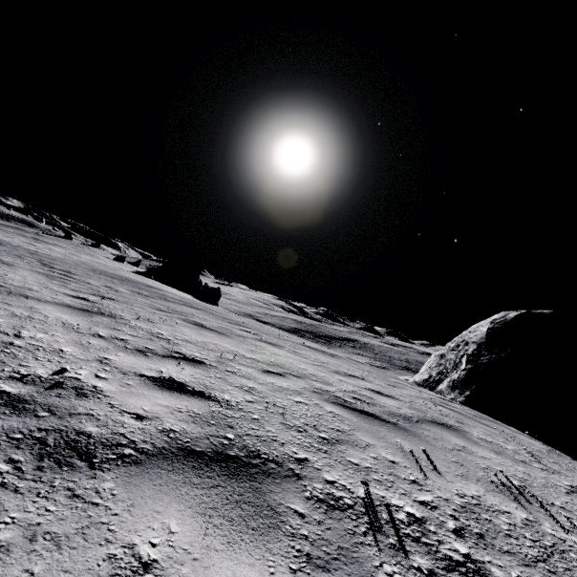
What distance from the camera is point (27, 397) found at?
5.97ft

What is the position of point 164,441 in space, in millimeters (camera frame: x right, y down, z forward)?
(-745, 927, 1835)

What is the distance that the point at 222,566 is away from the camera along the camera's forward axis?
3.78 ft

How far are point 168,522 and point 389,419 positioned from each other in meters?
3.38

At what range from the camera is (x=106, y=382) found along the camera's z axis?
7.84 feet

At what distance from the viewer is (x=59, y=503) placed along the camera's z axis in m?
1.17

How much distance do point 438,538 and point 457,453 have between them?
6.93 ft

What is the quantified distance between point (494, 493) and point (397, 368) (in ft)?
189

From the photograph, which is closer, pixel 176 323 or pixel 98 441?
pixel 98 441

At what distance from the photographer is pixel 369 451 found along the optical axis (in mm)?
2752

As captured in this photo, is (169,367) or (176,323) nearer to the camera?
(169,367)

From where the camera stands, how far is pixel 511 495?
2861mm

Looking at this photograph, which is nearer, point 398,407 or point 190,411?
point 190,411

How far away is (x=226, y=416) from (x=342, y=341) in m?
70.3

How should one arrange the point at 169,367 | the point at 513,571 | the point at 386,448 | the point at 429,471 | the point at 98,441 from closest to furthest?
the point at 98,441 → the point at 513,571 → the point at 429,471 → the point at 386,448 → the point at 169,367

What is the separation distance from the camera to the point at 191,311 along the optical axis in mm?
9171

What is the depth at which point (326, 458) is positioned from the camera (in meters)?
2.34

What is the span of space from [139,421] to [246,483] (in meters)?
0.80

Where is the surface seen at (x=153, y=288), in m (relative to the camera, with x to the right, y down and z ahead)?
(-6.04, 0.01, 13.57)

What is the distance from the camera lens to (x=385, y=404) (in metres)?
4.87

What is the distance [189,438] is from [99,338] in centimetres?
223

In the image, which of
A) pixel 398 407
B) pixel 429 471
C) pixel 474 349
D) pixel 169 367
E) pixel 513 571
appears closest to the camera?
pixel 513 571

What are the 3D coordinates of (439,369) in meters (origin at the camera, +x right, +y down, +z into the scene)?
(6.02, 3.24, 12.27)
